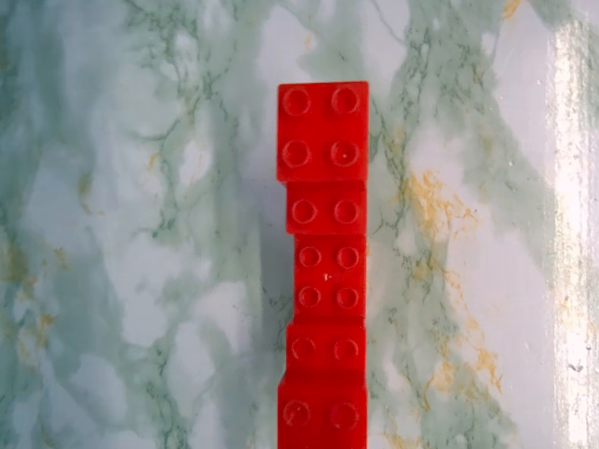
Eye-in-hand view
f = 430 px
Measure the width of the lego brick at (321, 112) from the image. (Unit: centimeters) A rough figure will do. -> 3 centimeters
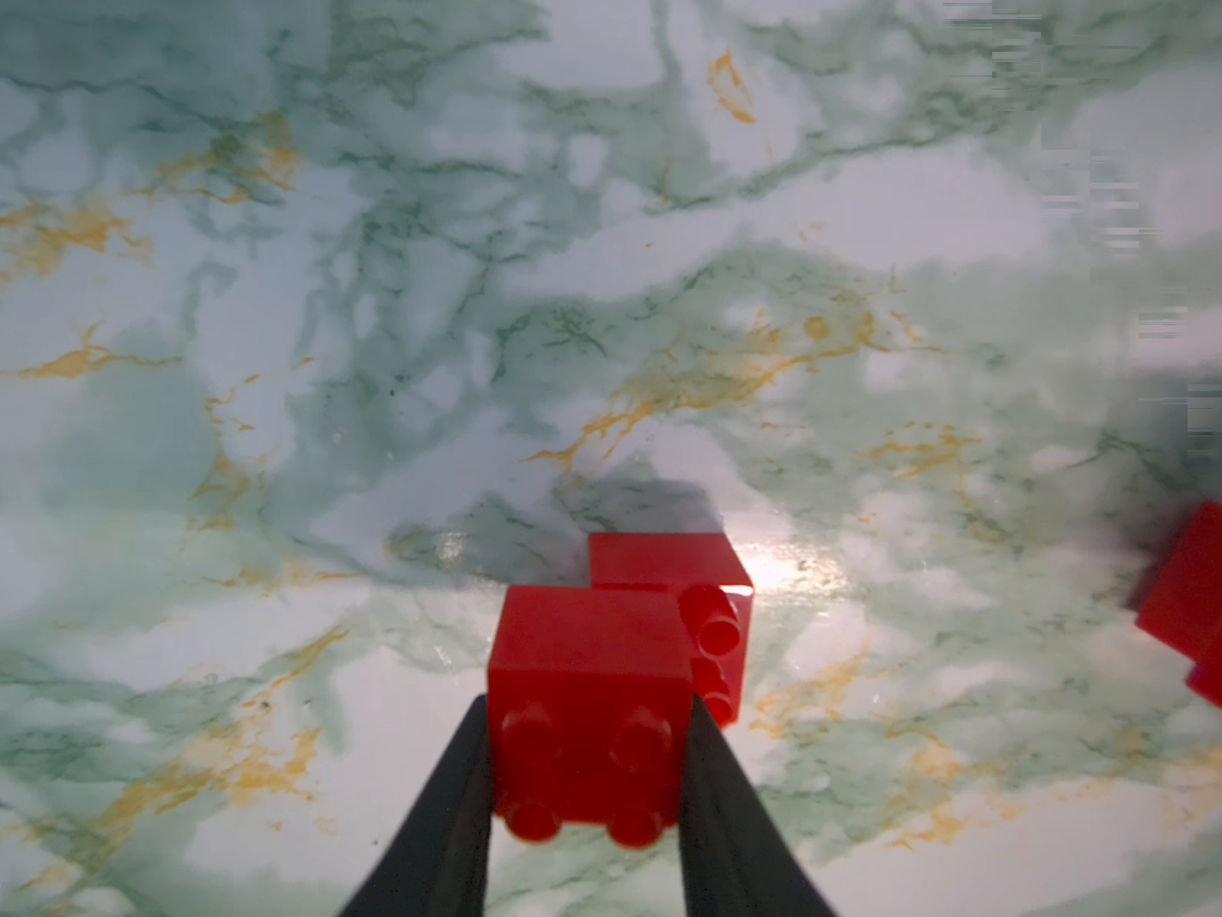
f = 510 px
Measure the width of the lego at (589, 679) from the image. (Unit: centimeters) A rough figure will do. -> 3 centimeters
